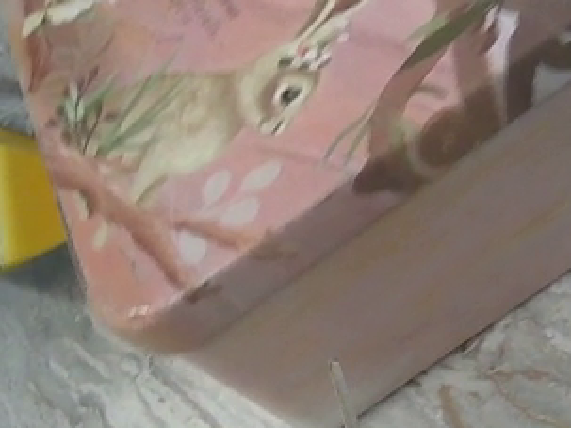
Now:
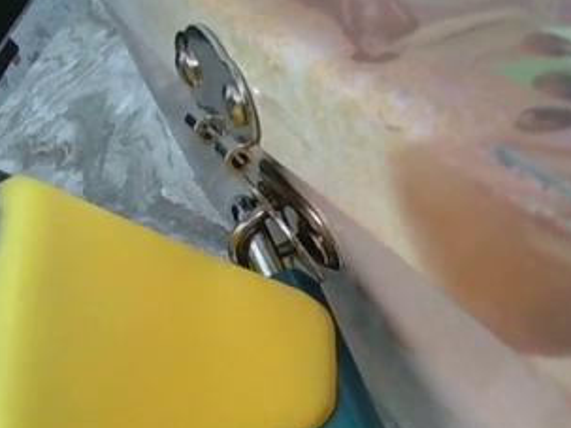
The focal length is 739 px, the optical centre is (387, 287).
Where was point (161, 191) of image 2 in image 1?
out of view
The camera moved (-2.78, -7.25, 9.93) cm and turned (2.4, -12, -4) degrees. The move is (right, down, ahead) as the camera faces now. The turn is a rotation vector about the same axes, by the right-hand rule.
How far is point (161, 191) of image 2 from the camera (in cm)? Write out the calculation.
Same point in image 1: out of view, so can't triangulate
Estimated depth ≈ 35.1 cm
